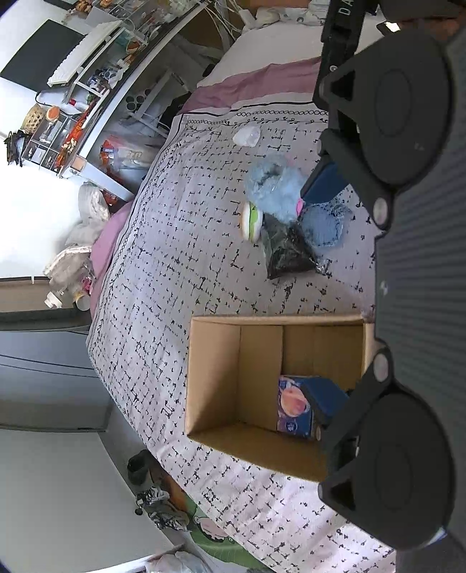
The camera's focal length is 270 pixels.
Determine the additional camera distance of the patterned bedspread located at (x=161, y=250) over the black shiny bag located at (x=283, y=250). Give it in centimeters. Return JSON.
{"answer_cm": 22.4}
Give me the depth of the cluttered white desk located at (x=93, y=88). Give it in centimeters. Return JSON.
{"answer_cm": 63.5}
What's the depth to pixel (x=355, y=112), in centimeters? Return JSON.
{"answer_cm": 6.2}
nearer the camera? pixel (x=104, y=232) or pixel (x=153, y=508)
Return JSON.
{"answer": "pixel (x=104, y=232)"}
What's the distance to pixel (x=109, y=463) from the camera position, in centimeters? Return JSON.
{"answer_cm": 118.2}
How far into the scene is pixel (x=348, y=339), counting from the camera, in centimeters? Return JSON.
{"answer_cm": 27.8}
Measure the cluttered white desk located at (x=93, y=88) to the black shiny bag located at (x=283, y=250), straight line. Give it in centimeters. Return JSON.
{"answer_cm": 92.6}
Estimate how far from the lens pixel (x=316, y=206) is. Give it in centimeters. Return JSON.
{"answer_cm": 31.3}
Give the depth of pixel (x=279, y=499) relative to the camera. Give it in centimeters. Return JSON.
{"answer_cm": 27.5}
